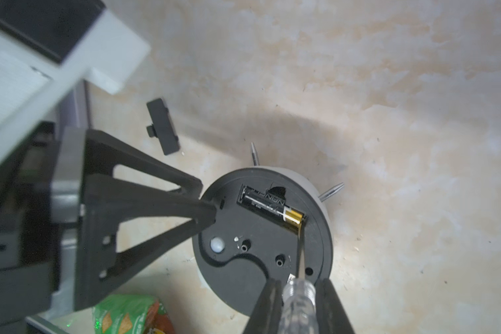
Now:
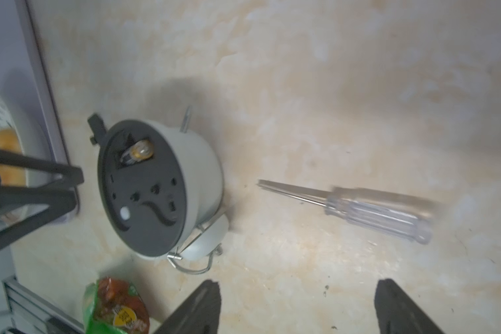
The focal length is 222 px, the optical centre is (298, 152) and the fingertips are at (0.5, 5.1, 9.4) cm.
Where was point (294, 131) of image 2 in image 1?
[438, 205]
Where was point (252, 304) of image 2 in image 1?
out of view
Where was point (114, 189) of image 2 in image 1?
[217, 215]
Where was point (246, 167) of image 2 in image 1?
[367, 222]
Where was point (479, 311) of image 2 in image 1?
out of view
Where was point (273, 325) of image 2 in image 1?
out of view
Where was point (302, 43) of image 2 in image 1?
[478, 128]
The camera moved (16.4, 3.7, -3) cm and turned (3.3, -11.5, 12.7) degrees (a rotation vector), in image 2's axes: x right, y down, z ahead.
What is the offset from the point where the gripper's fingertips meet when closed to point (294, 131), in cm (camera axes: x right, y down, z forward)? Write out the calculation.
Same point in image 1: (438, 205)
Lens distortion: small
Corrected for the turn = (438, 205) rotated by (-3.3, 11.5, -12.7) degrees = (525, 185)
Disparity in x = 525 − 294 = 231 px
Pixels from centre = 525 − 298 = 227 px
Depth = (focal length × move right − pixels from centre × move ahead) ÷ disparity = (222 × 16.4 − 227 × (-3)) ÷ 231 = (3640.8 − (-681)) ÷ 231 = 4321.8 ÷ 231 = 18.7 cm
Right of the camera ≈ -0.3 cm
Down from the camera ≈ -1.6 cm
From the fingertips = (right, down, depth) − fingertips = (-0.3, -1.6, 18.7) − (0.5, 5.1, 9.4) = (-0.8, -6.7, 9.3) cm
Between the fingers? no
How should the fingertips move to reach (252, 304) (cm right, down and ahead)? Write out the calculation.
Same point in image 1: out of view, so can't triangulate
Depth ≈ 23.5 cm
Right of the camera ≈ -4.8 cm
Down from the camera ≈ 15.0 cm
From the fingertips = (right, down, depth) − fingertips = (-4.8, 15.0, 23.5) − (0.5, 5.1, 9.4) = (-5.3, 9.9, 14.1) cm
Between the fingers? no
